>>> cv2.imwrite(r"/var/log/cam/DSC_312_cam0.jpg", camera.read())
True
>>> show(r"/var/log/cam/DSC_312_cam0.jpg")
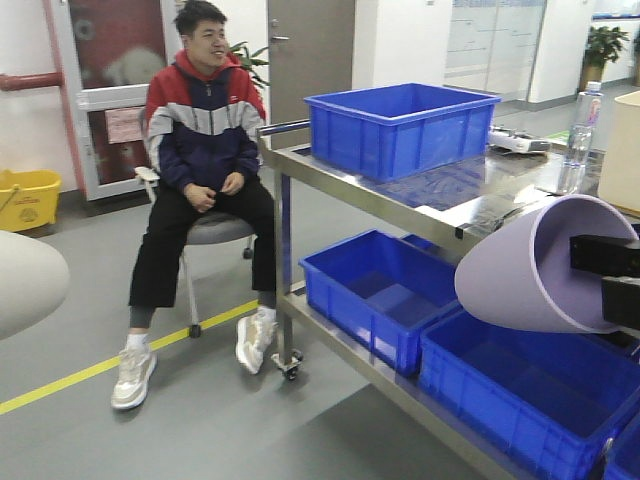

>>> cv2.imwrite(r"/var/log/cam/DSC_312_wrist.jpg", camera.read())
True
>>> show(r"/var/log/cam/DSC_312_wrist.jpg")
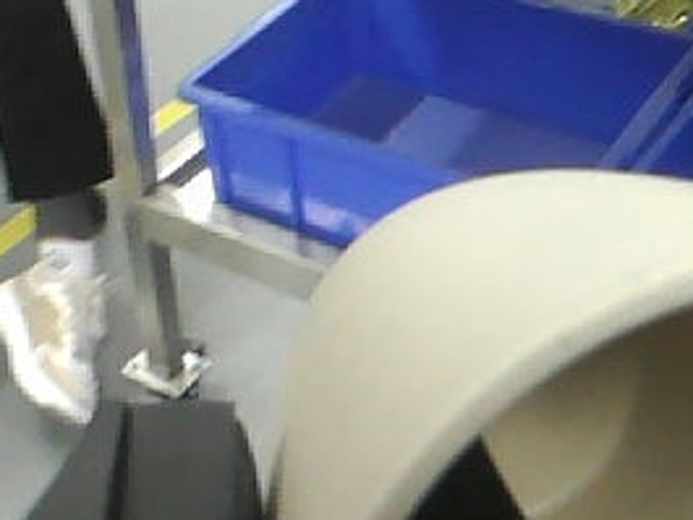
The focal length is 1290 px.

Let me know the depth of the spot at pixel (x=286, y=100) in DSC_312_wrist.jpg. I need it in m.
~1.5 metres
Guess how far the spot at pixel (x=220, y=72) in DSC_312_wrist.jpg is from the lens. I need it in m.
~1.4 metres
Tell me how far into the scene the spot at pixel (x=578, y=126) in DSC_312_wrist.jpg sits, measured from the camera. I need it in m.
~1.5 metres
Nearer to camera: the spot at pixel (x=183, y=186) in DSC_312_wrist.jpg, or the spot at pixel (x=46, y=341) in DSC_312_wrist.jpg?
the spot at pixel (x=183, y=186) in DSC_312_wrist.jpg
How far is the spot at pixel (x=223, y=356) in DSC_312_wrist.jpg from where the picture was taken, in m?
~1.9 metres
